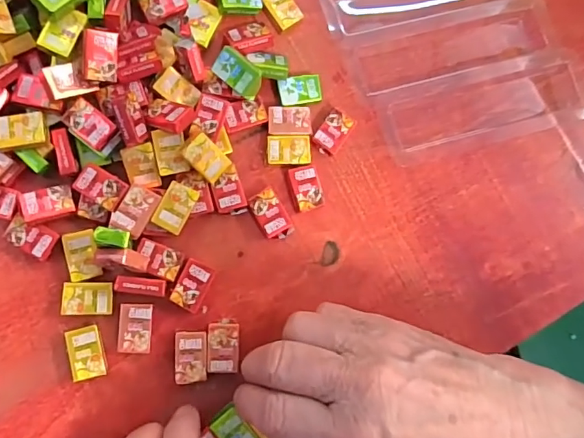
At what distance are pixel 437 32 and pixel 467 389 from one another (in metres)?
0.21

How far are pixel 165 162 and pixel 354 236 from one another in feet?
0.38

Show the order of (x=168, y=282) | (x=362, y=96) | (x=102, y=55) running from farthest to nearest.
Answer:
(x=362, y=96) > (x=168, y=282) > (x=102, y=55)

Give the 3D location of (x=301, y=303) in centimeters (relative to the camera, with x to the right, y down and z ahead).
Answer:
(0.4, 4.7, 27.7)

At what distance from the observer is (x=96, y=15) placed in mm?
233

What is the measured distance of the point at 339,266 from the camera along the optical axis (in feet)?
0.93

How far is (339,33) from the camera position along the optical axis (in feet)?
0.94

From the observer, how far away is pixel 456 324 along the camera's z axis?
0.29 metres

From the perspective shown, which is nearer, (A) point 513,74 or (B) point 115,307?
(B) point 115,307

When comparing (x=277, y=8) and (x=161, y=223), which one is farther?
(x=277, y=8)

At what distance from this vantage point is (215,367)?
0.843ft

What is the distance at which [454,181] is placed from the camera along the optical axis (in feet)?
0.99

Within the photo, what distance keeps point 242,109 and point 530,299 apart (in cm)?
20.7

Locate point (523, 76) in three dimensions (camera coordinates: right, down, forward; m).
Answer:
(0.145, -0.091, 0.312)

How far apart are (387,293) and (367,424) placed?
101 millimetres

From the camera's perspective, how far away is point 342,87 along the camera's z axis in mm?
290

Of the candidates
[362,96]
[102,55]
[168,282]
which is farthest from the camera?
[362,96]

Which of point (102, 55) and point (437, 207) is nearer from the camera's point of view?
point (102, 55)

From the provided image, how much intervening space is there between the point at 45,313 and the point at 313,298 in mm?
146

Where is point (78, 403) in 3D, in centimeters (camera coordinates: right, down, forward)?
(-11.2, 9.6, 24.9)

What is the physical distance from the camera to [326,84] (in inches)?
11.42

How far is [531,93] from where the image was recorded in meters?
0.31

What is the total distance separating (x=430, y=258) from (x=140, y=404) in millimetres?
182
